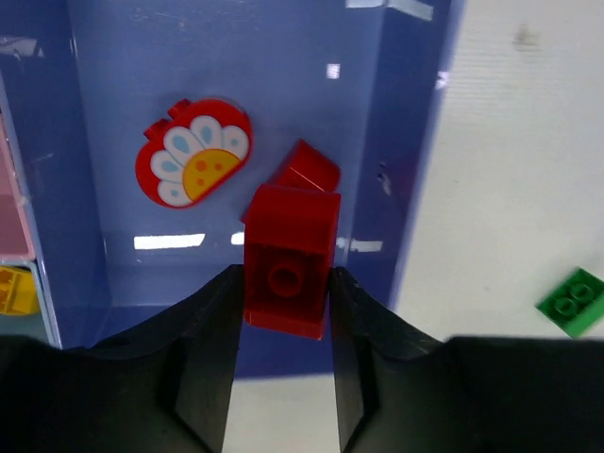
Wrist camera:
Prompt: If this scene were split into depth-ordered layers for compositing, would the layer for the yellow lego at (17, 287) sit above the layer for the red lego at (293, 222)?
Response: no

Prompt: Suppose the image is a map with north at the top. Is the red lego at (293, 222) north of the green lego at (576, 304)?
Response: yes

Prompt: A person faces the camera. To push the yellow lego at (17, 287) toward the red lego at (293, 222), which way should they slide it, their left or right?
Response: left

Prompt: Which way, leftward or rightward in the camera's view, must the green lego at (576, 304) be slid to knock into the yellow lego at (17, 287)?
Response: leftward

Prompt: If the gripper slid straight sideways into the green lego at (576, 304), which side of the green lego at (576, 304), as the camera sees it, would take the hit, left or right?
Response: left

